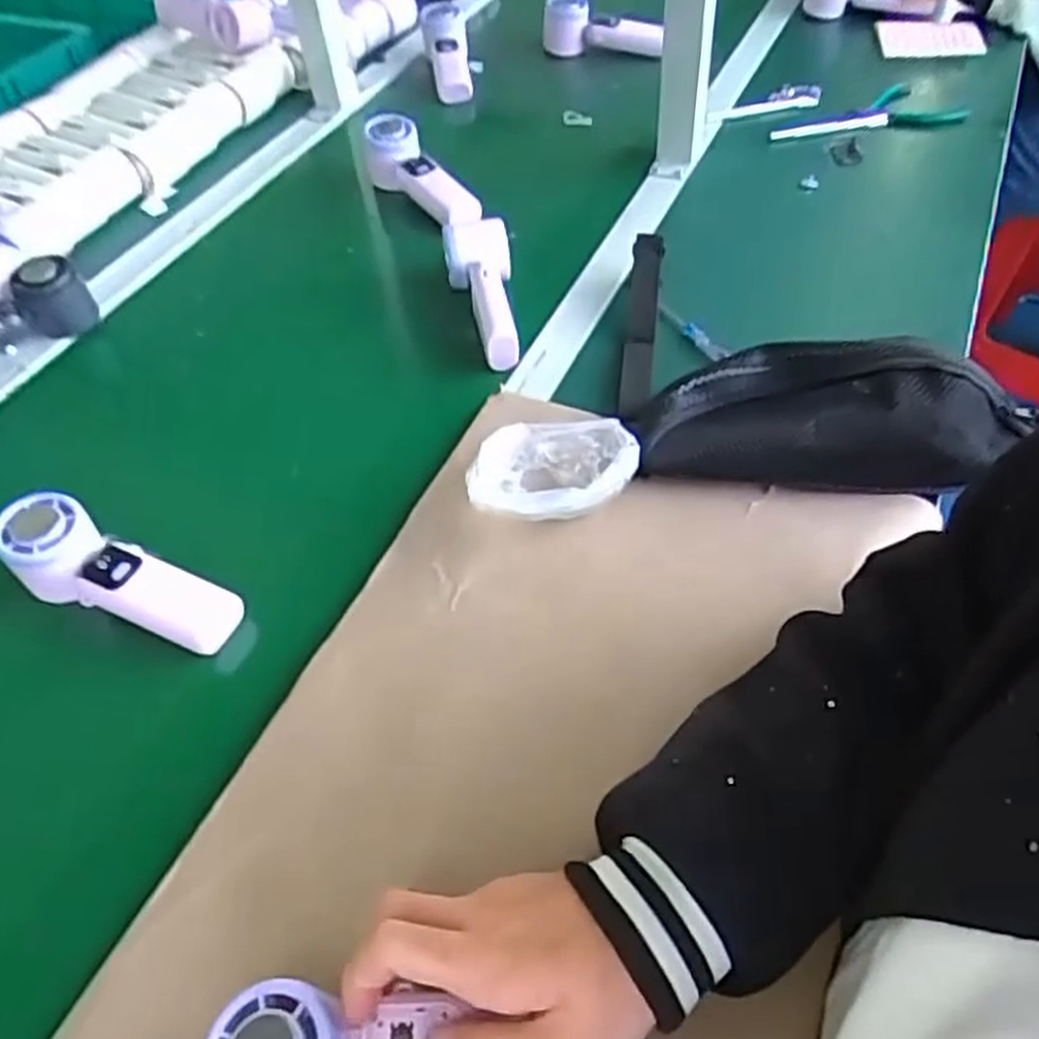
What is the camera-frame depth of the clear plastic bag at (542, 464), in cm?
56.4
